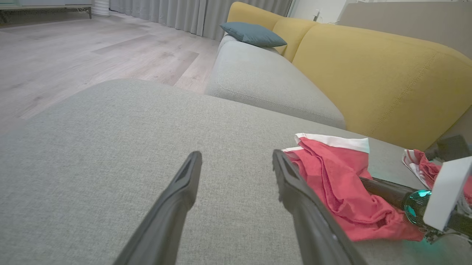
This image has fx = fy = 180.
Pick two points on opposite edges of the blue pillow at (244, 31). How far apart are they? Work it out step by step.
Physical span: about 64.6 cm
Endpoints: (221, 25), (286, 43)
Apparent span = sqrt((286 - 221)^2 + (43 - 25)^2) = 67 px
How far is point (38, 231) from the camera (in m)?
0.139
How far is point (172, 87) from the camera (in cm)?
44.1
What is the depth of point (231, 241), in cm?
17.4
